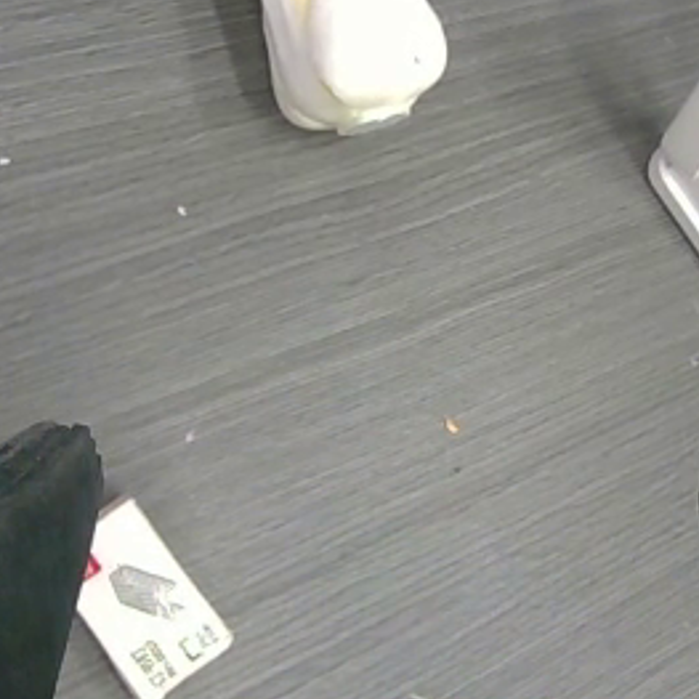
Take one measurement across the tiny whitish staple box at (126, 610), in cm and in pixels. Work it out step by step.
Physical span ≈ 3.0 cm
Edges: (94, 634), (182, 569)
Span in pixels = √((182 - 94)² + (634 - 569)²) = 109 px
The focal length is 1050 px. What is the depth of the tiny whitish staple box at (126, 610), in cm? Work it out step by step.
Distance = focal length × physical span / span in pixels = 1050 × 3.0 / 109 = 28.9 cm
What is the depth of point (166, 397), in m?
0.33
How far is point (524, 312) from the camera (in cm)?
39.1
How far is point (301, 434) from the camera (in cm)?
34.7
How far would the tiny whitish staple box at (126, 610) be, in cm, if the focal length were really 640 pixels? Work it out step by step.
Distance = focal length × physical span / span in pixels = 640 × 3.0 / 109 = 17.6 cm
